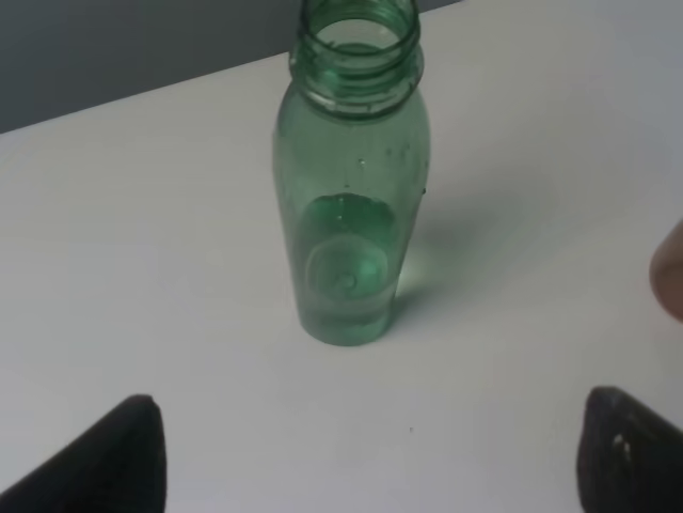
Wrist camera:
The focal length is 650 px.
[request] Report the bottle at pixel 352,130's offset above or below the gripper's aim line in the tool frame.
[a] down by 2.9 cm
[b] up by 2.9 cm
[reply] b
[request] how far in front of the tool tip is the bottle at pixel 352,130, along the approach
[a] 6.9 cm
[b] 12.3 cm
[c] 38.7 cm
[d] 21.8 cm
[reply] b
